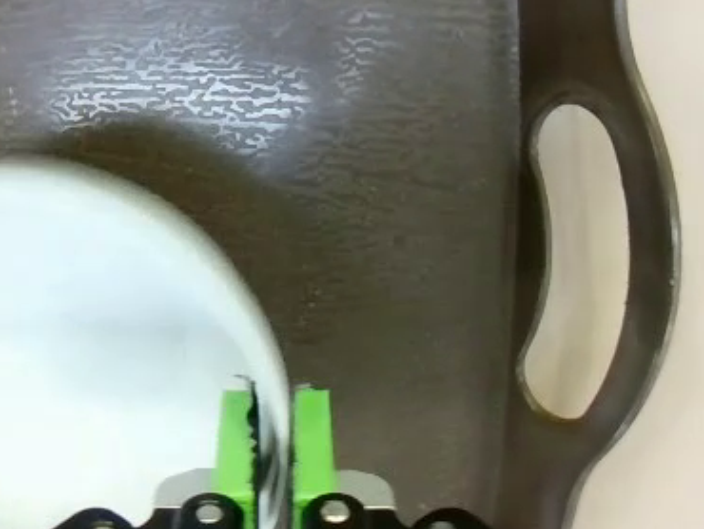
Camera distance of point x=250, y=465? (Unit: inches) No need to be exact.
5 inches.
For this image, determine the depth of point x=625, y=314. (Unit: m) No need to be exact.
0.17 meters.
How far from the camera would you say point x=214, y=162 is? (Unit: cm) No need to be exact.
17 centimeters.
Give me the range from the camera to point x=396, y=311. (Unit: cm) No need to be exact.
18 centimeters.
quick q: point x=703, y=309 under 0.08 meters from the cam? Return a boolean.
False
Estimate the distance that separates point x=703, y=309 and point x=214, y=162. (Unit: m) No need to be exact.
0.14 meters.
